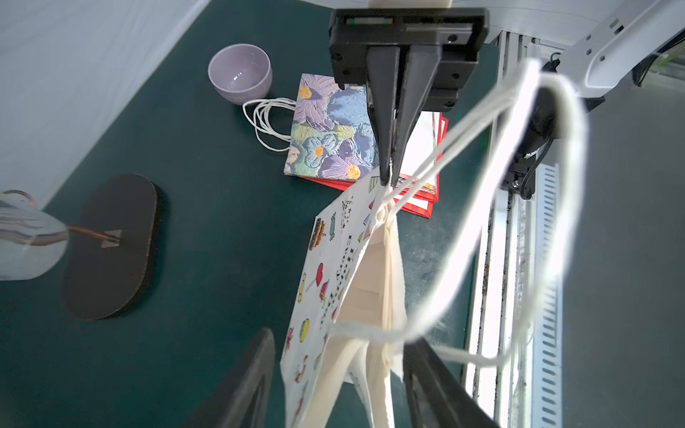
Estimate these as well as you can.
**Jaw opening for the purple bowl?**
~0.113 meters.

**What's the depth to the purple bowl?**
~0.482 meters.

